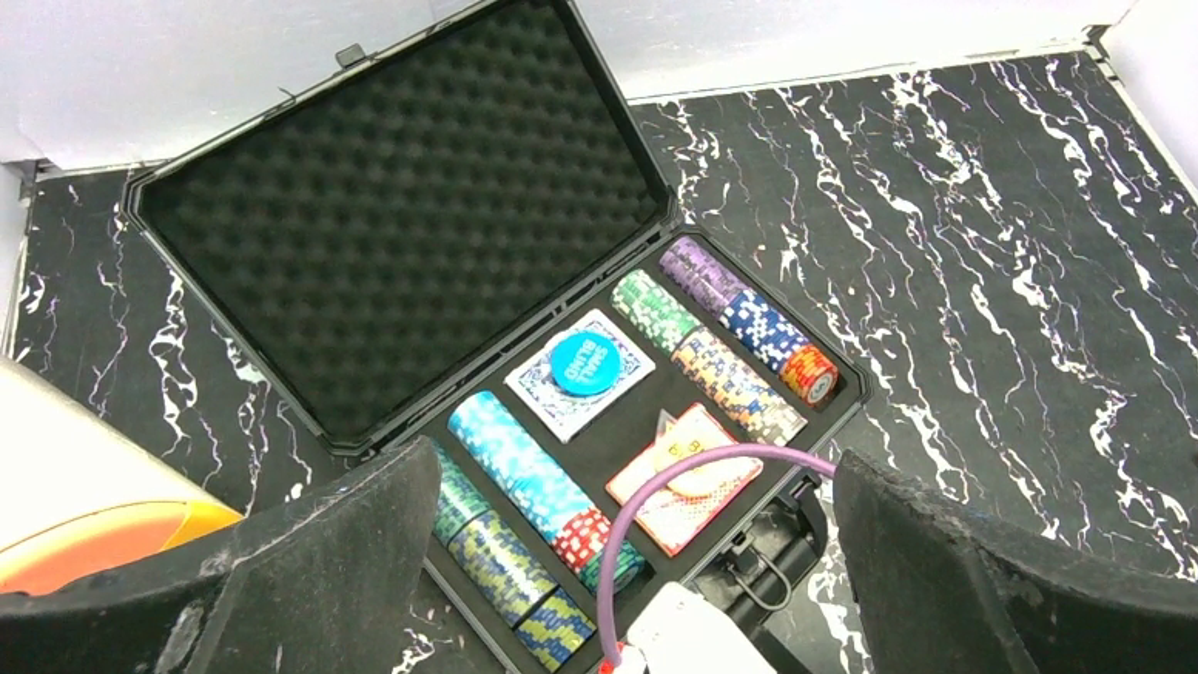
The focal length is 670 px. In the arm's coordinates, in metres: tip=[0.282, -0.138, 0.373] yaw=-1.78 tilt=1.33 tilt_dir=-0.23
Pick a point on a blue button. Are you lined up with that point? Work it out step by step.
Blue button: pixel (583, 358)
Going straight down, the gripper lands at: (589, 621)
Offset right in the image ≈ -0.012 m
Offset up in the image ≈ 0.168 m
Image right, in the arm's axes = (cos(yaw), sin(yaw)) = (cos(-1.78), sin(-1.78)) = (-0.208, -0.978)
Image up, in the arm's axes = (-sin(yaw), cos(yaw)) = (0.978, -0.208)
Move = offset right · image right + offset up · image up = -0.012 · (-0.208, -0.978) + 0.168 · (0.978, -0.208) = (0.167, -0.023) m
Target = tip + move = (0.282, -0.138) + (0.167, -0.023) = (0.449, -0.161) m
Distance to move = √(0.167² + (-0.023)²) = 0.169 m
Lined up (within 0.02 m)? 0.169 ≥ 0.02, so no
